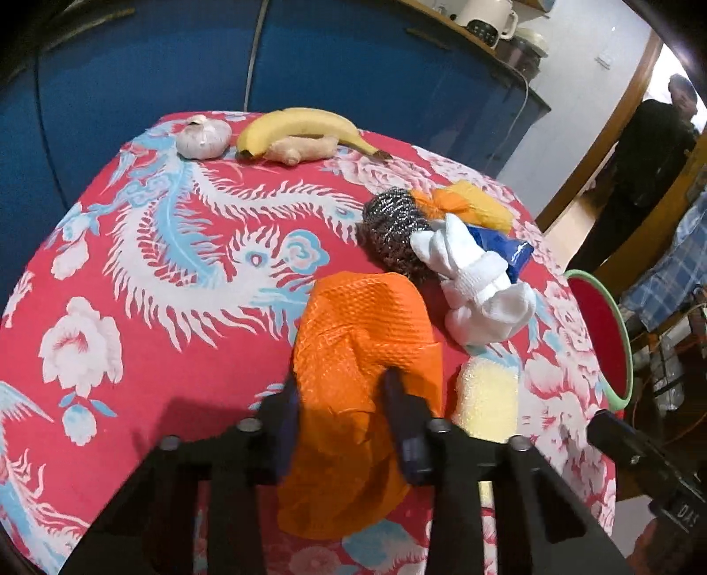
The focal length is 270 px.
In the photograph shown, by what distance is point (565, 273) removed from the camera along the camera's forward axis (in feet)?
1.067

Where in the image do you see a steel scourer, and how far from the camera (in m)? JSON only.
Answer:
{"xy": [393, 226], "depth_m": 0.161}

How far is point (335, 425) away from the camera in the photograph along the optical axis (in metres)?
0.106

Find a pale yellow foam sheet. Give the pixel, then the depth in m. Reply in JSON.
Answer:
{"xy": [486, 398], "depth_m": 0.126}

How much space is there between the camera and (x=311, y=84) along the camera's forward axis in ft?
1.287

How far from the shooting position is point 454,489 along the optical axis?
51 millimetres

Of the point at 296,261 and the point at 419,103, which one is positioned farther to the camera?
the point at 419,103

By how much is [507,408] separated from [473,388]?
3.4 centimetres

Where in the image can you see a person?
[654, 146]

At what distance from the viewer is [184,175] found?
18.7 centimetres

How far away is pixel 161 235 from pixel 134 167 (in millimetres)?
123

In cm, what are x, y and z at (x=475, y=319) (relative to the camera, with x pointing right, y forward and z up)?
(7.0, 13.8, -0.9)

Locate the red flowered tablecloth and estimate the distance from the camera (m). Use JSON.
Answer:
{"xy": [155, 266], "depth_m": 0.137}

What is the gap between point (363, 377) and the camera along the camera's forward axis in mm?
117

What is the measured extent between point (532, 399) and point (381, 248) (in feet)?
0.511

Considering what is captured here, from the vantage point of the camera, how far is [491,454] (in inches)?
2.55

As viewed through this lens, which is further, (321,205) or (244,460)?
(321,205)

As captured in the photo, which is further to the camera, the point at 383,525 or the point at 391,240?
the point at 391,240

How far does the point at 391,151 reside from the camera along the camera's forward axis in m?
0.300

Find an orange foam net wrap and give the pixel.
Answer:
(358, 336)

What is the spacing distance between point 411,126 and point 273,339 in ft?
2.342

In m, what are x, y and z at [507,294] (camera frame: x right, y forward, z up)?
(0.081, 0.122, 0.004)

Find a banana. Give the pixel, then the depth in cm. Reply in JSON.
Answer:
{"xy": [301, 128], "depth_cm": 24.1}
